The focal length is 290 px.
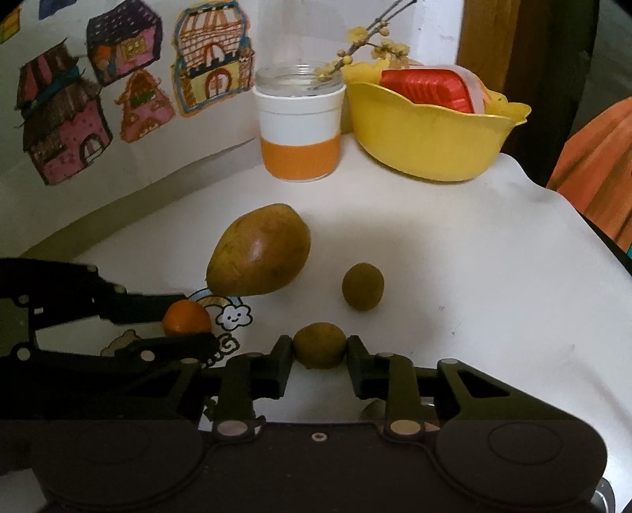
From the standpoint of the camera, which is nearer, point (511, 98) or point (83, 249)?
point (83, 249)

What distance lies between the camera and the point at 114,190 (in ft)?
0.669

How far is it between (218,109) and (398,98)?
0.161 m

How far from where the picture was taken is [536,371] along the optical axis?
156 mm

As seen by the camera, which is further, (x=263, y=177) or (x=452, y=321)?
(x=263, y=177)

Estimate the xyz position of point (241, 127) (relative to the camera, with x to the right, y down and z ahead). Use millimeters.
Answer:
(-79, -147, 267)

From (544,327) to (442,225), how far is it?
12.8 centimetres

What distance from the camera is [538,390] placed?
0.147 meters

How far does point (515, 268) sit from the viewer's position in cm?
21.7

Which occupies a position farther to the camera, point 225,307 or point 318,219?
point 318,219

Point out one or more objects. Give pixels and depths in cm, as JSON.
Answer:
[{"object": "red packet", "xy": [427, 89], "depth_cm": 22.8}, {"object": "small brown fruit", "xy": [362, 287], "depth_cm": 18.1}]

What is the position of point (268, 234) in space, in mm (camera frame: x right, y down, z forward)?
(-29, -22, 167)

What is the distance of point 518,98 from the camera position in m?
0.336

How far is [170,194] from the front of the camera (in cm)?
25.7

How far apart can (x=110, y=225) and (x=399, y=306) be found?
0.264 m

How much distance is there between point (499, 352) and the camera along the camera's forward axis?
16.9 centimetres

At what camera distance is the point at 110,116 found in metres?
0.164

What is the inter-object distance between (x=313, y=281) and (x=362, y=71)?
0.920ft
